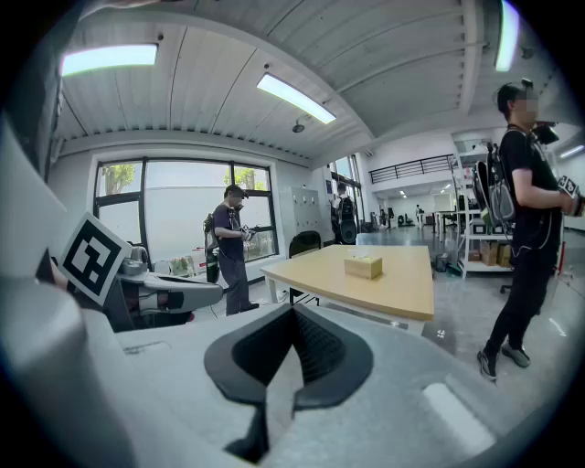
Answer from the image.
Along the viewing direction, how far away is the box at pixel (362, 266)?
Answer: It's 1.9 feet away.
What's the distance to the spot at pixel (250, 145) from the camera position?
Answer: Around 7.7 feet.
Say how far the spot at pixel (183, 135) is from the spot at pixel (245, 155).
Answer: Around 3.8 feet, point to point.
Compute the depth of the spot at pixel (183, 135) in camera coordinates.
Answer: It's about 5.1 feet away.
